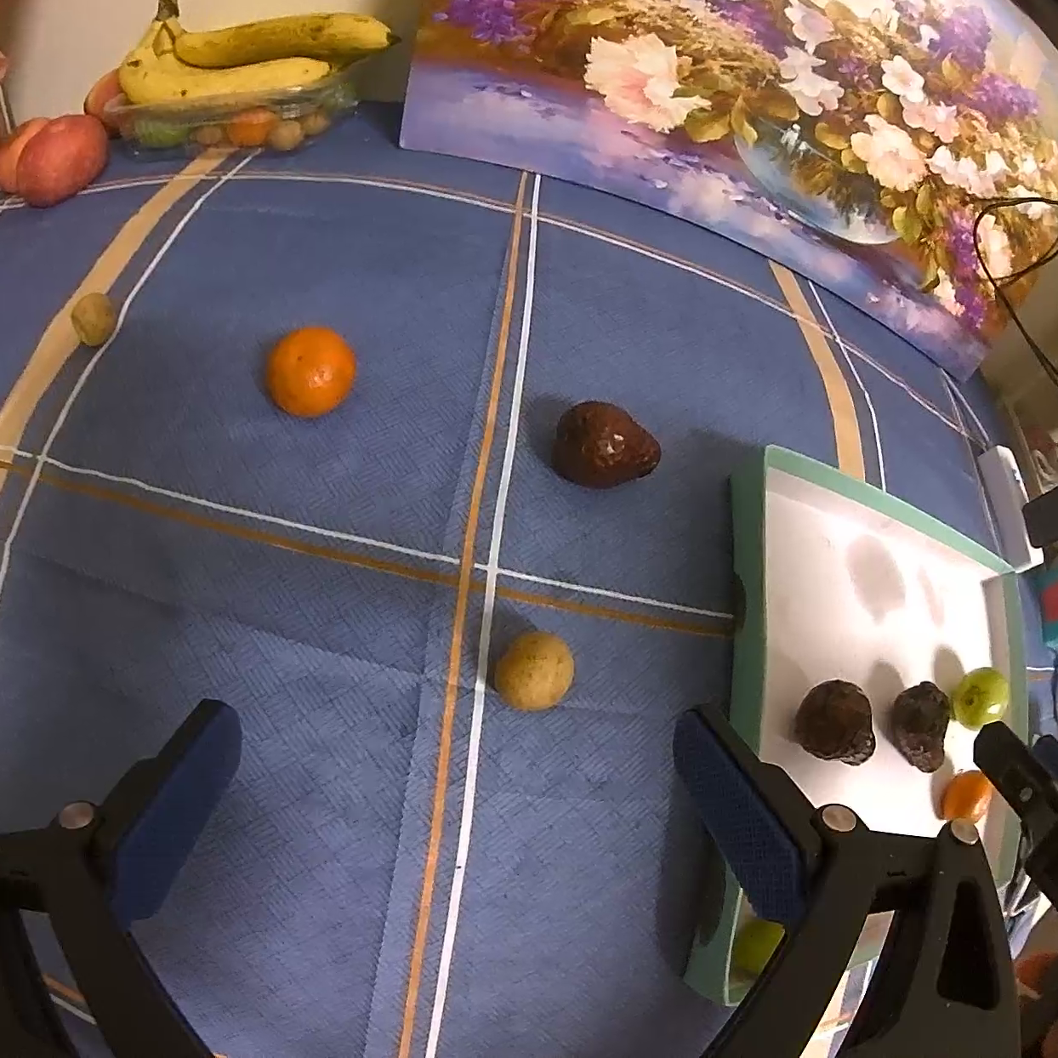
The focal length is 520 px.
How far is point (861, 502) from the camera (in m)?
0.208
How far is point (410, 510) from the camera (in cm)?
19.1
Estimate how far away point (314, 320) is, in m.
0.215
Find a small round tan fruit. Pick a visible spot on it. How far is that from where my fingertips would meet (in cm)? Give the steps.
Where the fingertips would meet: at (450, 685), depth ~ 13.1 cm
Small round tan fruit: at (536, 672), depth ~ 15.8 cm
Ahead = object depth - fingertip depth = 15.8 - 13.1 = 2.7 cm
Right of the fingertips ~ 2.7 cm
Down from the fingertips ~ 0.3 cm
Total distance = sqrt(ahead**2 + right**2 + down**2) = sqrt(2.7**2 + 2.7**2 + 0.3**2) = 3.8 cm
